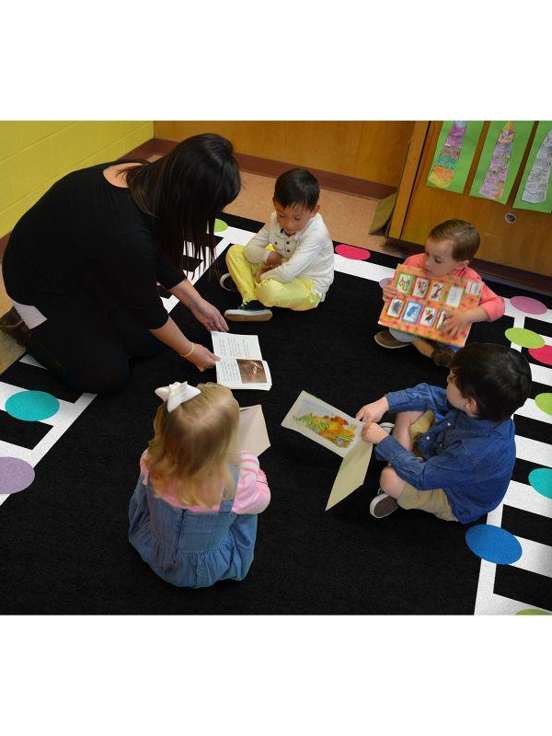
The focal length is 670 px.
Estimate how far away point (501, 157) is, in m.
2.914
